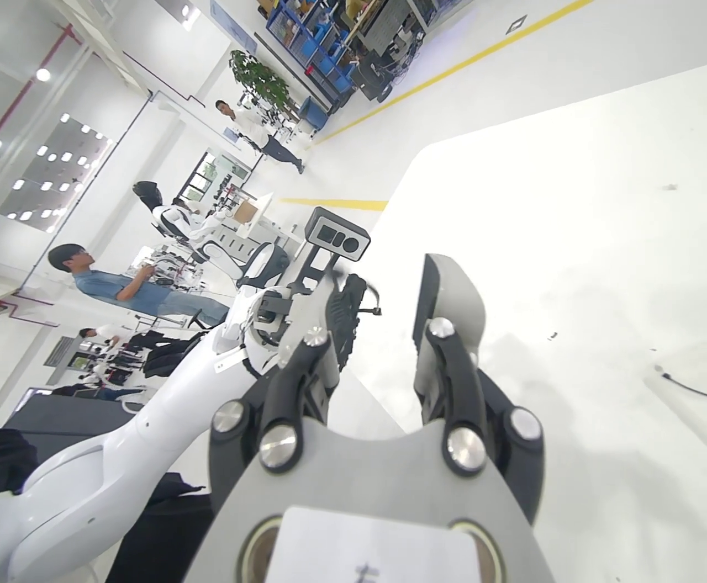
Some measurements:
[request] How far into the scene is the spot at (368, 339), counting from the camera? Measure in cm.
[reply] 49.5cm
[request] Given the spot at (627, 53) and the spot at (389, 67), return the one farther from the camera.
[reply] the spot at (389, 67)
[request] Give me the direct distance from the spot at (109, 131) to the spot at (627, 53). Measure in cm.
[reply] 703.1cm
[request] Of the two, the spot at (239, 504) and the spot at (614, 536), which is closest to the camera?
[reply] the spot at (239, 504)
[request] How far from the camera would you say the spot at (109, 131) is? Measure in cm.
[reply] 446.4cm
